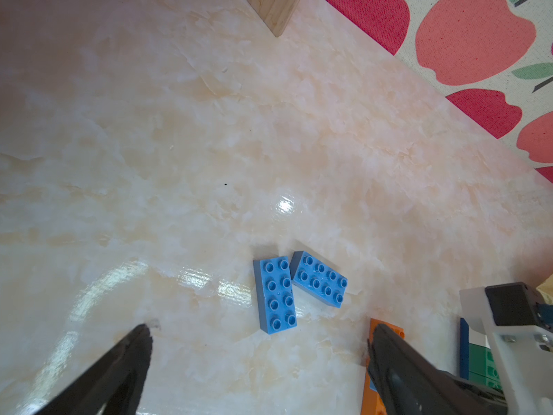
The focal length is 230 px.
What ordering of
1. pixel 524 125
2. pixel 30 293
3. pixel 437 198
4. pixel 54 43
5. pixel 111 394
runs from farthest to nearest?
pixel 524 125
pixel 437 198
pixel 54 43
pixel 30 293
pixel 111 394

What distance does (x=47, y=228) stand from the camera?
0.17m

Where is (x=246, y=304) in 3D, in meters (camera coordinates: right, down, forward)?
(-0.030, 0.090, 0.230)

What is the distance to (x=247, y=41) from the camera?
29.6 centimetres

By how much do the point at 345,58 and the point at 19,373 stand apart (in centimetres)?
49.1

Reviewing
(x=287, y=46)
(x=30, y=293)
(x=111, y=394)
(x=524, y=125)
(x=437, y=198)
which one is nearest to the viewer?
(x=111, y=394)

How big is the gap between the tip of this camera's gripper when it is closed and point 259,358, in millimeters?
157

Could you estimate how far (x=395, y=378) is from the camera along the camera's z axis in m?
0.09

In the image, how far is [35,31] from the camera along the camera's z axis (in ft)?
0.64

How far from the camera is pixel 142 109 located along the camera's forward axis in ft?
0.73

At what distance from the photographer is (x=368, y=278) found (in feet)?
1.00

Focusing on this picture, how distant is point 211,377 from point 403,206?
32.5cm

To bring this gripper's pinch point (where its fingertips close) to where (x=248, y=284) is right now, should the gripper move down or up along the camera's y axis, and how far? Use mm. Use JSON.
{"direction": "down", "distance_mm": 24}

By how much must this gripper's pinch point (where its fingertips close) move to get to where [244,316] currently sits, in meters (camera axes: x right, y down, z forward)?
(-0.027, 0.051, 0.131)

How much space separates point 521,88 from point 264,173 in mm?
557

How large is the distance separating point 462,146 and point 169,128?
1.748 feet

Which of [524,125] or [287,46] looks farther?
[524,125]

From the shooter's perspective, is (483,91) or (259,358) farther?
(483,91)

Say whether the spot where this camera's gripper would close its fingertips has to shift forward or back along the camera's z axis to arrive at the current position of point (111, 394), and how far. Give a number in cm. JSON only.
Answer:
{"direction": "back", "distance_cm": 2.7}

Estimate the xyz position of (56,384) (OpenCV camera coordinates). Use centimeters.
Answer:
(-15.9, 11.9, 16.0)

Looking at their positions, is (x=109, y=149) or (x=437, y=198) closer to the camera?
(x=109, y=149)

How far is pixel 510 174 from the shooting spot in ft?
1.75

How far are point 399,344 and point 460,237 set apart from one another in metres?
0.42

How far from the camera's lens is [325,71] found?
0.35 metres

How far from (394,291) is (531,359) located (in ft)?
0.48

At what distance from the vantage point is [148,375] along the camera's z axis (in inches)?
7.27

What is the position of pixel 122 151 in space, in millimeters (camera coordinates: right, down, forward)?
(-144, -48, 207)
